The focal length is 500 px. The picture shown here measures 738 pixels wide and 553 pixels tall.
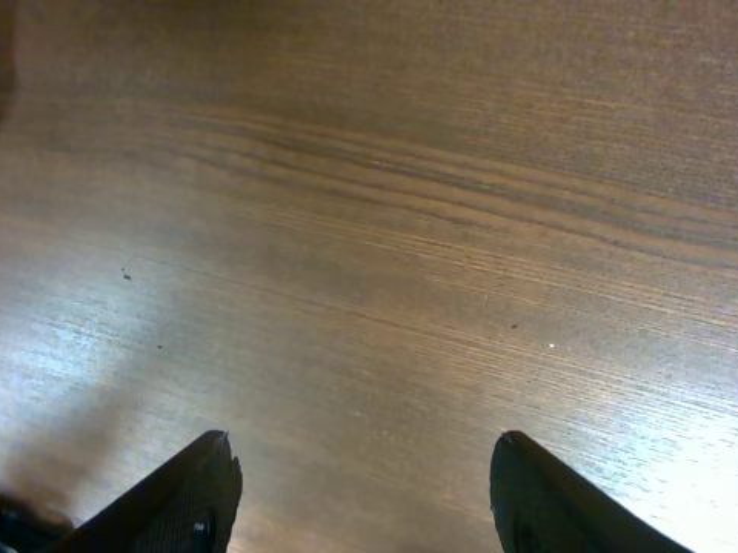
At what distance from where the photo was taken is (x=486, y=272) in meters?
0.279

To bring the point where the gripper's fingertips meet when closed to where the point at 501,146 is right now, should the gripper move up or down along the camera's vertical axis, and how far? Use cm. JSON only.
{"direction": "up", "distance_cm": 10.4}

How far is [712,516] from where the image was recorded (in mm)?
270

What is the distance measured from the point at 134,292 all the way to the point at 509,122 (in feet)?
0.885

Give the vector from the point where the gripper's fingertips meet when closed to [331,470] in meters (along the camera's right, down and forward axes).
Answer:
(-0.023, 0.094, 0.234)

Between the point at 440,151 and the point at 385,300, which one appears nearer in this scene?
the point at 440,151

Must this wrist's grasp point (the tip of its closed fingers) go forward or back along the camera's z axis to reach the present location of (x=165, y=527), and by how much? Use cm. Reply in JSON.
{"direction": "back", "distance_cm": 2.9}

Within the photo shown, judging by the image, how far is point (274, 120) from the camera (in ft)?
0.975

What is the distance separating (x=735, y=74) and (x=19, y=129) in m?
0.438

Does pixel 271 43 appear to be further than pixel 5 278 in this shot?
No

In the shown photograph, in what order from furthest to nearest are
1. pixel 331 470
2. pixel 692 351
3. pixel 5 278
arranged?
pixel 5 278 > pixel 331 470 > pixel 692 351

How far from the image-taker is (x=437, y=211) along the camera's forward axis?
0.280 metres

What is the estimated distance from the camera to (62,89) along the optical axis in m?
0.335

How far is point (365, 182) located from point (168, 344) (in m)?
0.182

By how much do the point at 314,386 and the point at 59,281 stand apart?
0.211 metres

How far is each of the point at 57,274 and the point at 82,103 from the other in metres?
0.125

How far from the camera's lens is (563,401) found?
280mm

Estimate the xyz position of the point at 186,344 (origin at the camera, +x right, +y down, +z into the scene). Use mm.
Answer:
(-126, 47, 343)

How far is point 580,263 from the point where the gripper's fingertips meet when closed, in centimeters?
20.9

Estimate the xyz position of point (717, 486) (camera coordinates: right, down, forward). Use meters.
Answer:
(0.185, 0.112, 0.266)

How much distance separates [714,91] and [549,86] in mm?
74

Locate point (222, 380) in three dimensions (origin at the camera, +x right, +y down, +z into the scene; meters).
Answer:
(-0.101, 0.071, 0.340)

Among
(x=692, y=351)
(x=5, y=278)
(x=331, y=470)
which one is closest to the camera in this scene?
(x=692, y=351)

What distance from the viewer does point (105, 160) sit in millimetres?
335

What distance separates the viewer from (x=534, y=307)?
27.6cm

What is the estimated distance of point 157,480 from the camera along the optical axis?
7.1cm

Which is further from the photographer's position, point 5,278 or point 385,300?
point 5,278
